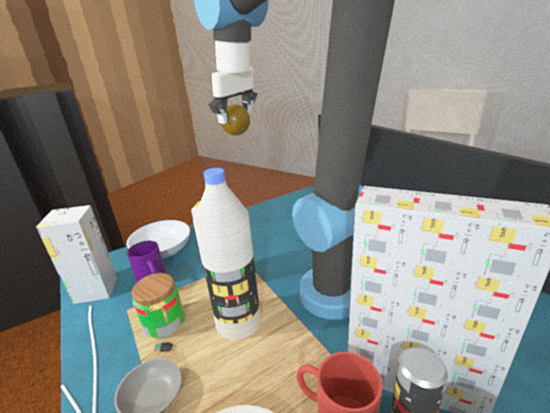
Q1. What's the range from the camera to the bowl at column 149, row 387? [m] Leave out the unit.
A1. 0.514

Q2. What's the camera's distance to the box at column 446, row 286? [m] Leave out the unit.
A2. 0.369

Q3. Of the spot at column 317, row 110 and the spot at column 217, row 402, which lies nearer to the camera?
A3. spot at column 217, row 402

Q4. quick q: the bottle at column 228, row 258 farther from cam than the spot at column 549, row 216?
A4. Yes

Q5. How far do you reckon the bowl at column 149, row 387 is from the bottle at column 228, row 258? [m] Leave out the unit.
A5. 0.242

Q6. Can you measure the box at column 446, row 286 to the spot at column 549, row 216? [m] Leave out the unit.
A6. 0.121

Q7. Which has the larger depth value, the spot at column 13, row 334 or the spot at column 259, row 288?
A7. spot at column 13, row 334

